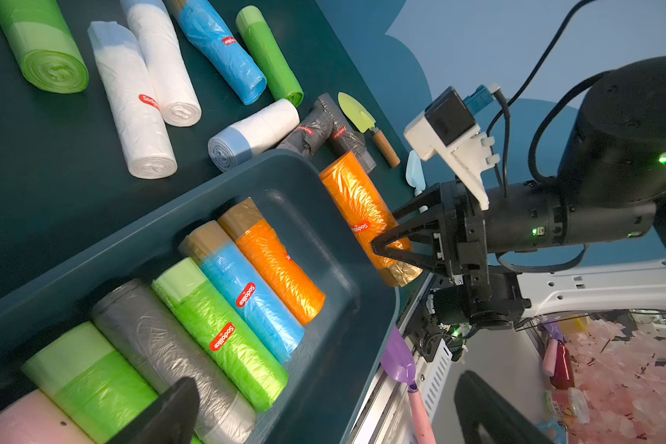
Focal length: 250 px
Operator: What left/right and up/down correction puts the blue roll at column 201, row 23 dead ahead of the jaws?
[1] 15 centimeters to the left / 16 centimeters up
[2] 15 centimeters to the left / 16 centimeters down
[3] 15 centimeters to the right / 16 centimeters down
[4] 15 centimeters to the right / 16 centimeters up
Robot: 1
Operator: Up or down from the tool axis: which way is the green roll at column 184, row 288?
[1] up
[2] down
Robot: 2
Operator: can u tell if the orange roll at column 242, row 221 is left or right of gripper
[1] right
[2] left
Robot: 2
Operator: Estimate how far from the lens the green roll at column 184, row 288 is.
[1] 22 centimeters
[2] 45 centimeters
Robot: 1
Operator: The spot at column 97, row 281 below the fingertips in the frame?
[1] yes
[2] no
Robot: 2
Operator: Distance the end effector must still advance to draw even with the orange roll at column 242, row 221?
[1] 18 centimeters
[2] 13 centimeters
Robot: 1
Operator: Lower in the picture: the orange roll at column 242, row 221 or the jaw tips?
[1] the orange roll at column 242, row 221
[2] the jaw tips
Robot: 2
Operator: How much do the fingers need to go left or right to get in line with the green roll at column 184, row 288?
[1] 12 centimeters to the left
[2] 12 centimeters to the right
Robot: 1
